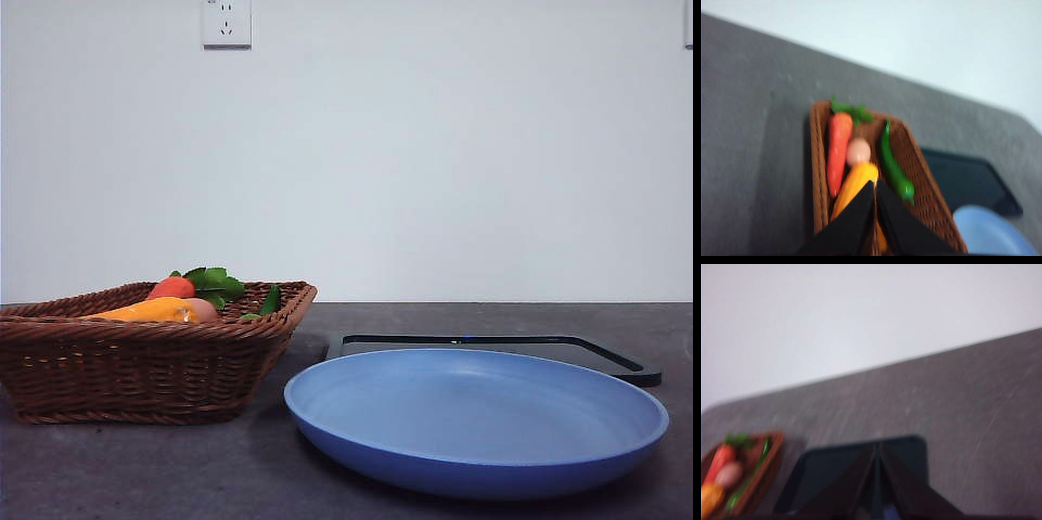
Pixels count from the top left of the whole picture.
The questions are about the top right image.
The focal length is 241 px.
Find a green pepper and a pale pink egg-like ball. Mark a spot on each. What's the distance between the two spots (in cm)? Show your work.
Green pepper: pixel (894, 170), depth: about 41.6 cm
Pale pink egg-like ball: pixel (858, 151), depth: about 39.3 cm
Gap in the image plane: about 7.0 cm
Depth gap = 41.6 - 39.3 = 2.3 cm
Total distance = sqrt(gap in the image plane^2 + depth gap^2) = sqrt(7.0^2 + 2.3^2) = 7.4 cm
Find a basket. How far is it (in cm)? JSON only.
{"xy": [819, 176], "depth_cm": 30.7}
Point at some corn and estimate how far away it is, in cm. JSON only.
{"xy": [854, 183], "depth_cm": 33.2}
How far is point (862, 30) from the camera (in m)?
0.712
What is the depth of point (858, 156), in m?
0.390
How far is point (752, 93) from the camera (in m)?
0.463
